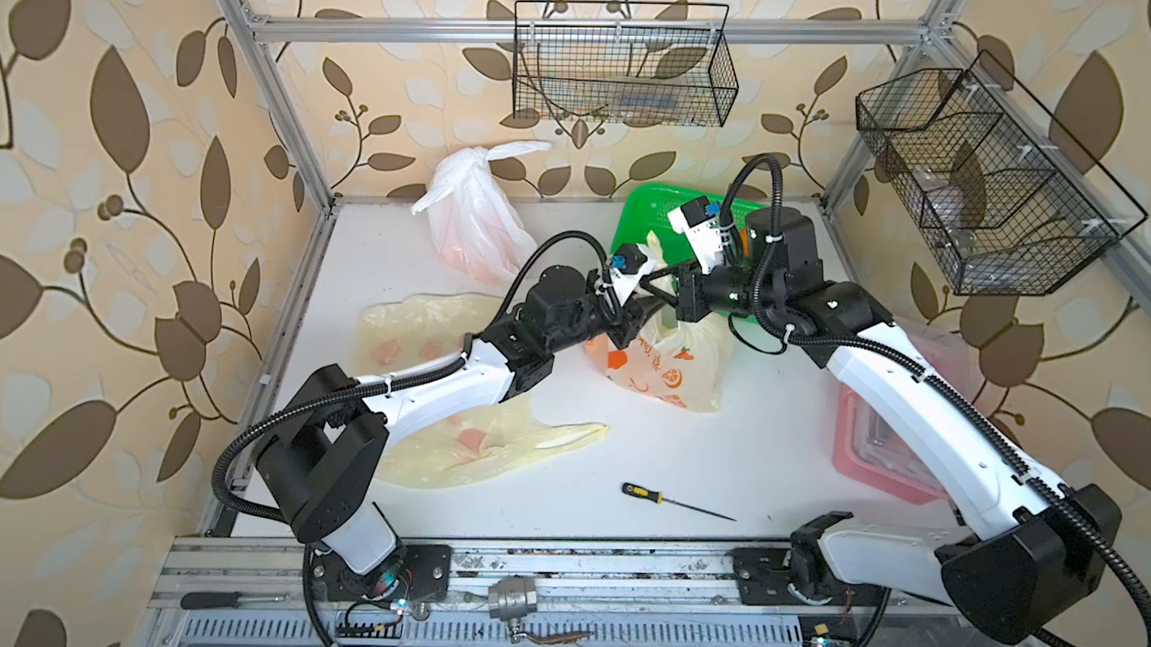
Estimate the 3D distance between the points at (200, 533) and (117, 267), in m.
0.454
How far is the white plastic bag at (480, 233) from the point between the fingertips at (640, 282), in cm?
37.9
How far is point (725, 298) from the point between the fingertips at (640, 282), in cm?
13.2
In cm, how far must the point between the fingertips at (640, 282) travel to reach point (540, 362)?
19.3
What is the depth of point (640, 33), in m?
0.922
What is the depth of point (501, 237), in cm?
102.5
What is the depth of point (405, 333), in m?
0.989
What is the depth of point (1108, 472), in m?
0.643
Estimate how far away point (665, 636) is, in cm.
71.1
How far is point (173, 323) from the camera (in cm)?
78.6
